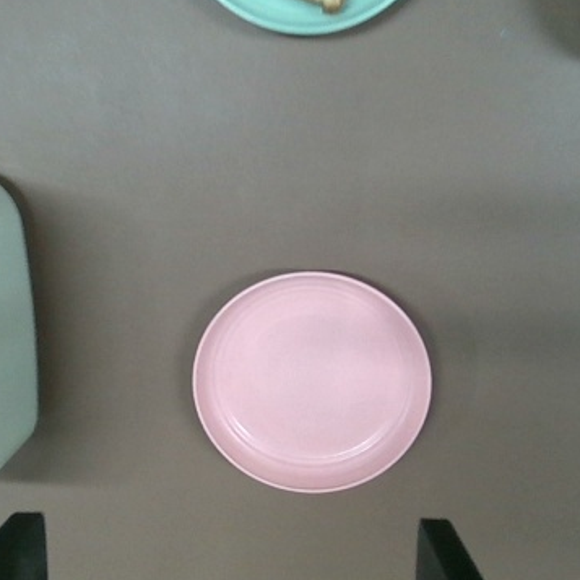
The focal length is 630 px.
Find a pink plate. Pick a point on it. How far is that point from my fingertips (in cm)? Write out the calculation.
Where the fingertips would meet: at (233, 552), depth ≈ 16.4 cm
Pink plate: at (312, 367), depth ≈ 54.6 cm
Ahead = object depth − fingertip depth = 54.6 − 16.4 = 38.2 cm
Right of the fingertips ≈ 4.5 cm
Down from the fingertips ≈ -1.6 cm
Total distance = √(ahead² + right² + down²) = √(38.2² + 4.5² + (-1.6)²) = 38.5 cm
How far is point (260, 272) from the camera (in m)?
0.528
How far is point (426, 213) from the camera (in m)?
0.505
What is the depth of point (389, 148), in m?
0.493
